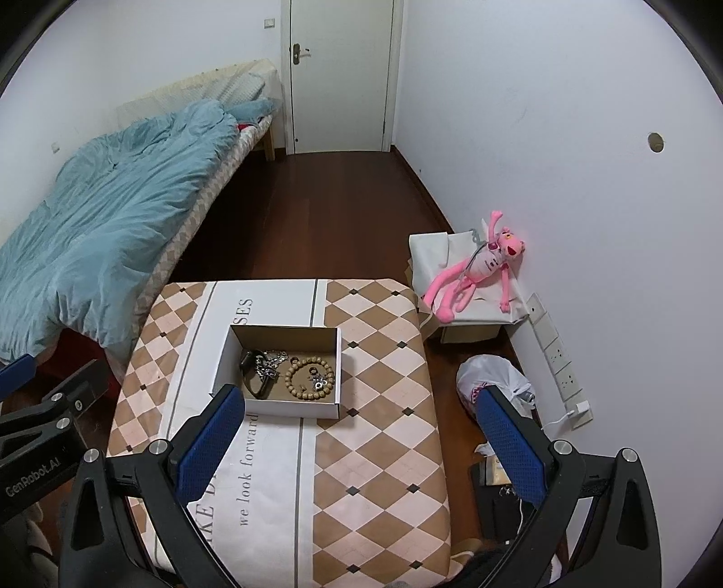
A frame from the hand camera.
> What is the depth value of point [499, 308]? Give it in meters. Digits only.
0.865
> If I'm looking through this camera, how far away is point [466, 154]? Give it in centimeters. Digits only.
105.1
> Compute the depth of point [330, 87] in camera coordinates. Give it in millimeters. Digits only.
1724
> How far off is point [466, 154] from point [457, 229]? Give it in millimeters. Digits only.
385
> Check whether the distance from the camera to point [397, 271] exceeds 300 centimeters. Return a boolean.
False
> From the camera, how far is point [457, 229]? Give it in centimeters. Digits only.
128.8
